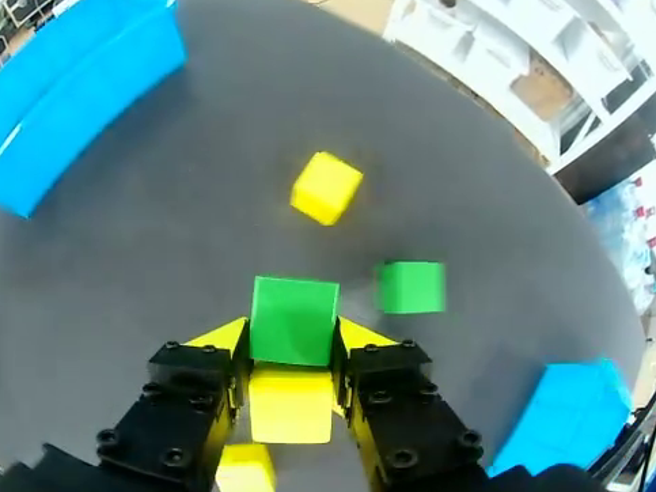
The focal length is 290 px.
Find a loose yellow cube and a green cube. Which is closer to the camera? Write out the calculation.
Loose yellow cube: pixel (328, 185), depth ≈ 16.8 cm
Green cube: pixel (294, 315), depth ≈ 10.2 cm
Comparison: 10.2 < 16.8
Closer: green cube
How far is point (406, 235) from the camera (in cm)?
18.9
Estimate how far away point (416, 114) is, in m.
0.22
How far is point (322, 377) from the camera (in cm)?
9.7
